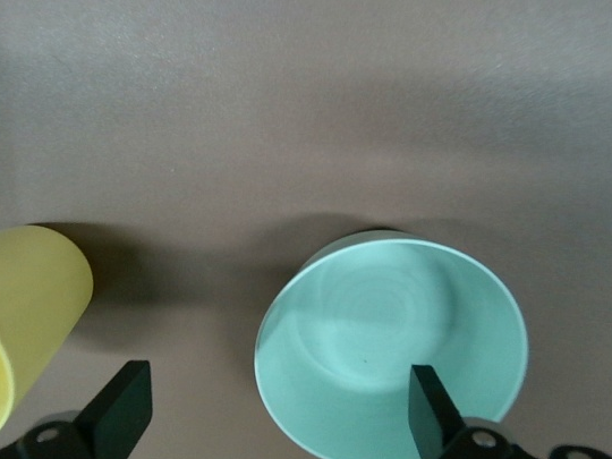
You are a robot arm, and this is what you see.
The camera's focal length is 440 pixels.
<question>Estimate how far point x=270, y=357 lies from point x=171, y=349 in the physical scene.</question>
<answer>6.9 cm</answer>
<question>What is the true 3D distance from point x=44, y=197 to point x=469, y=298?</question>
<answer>21.8 cm</answer>
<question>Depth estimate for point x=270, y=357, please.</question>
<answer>20.9 cm</answer>
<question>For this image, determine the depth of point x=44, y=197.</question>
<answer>21.9 cm</answer>
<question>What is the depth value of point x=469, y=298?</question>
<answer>21.7 cm</answer>
